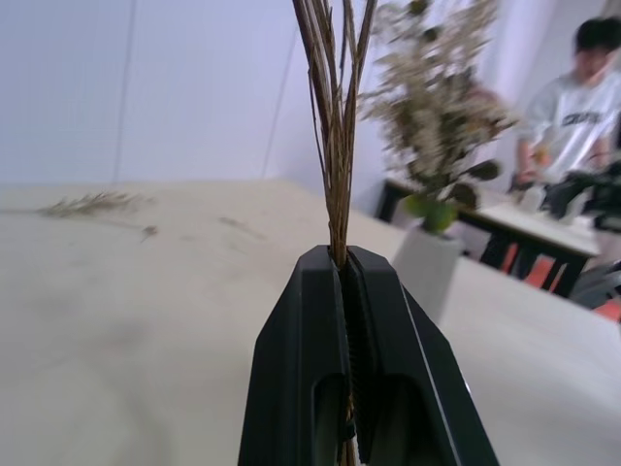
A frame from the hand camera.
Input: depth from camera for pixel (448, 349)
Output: I'd say 0.066 m.
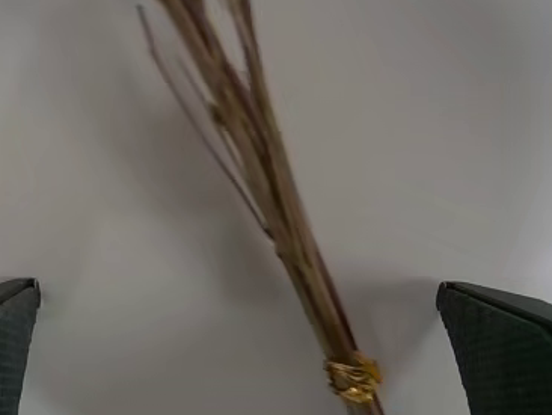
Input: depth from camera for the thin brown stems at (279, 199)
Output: I'd say 0.098 m.
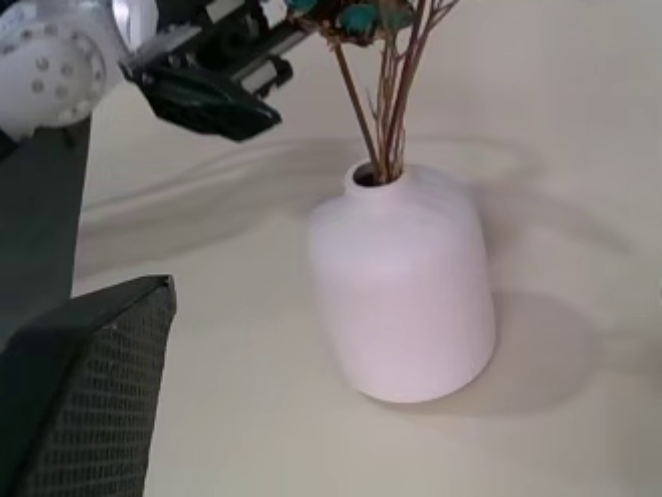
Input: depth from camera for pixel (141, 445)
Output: I'd say 0.088 m.
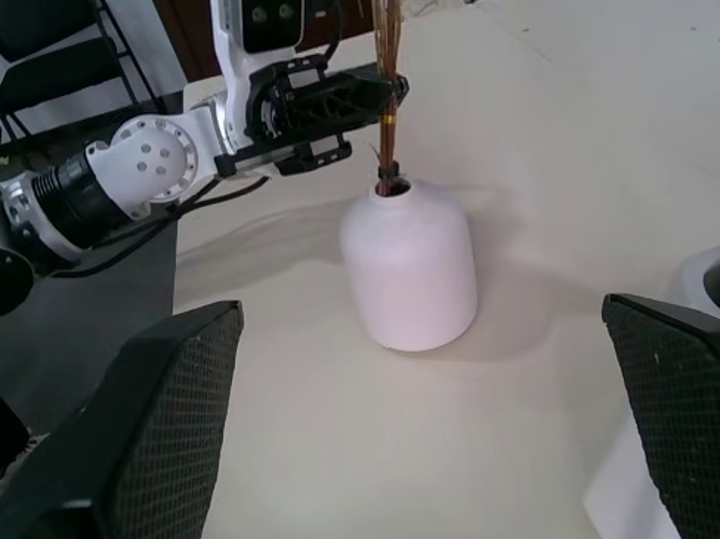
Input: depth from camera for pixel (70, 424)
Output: I'd say 0.064 m.
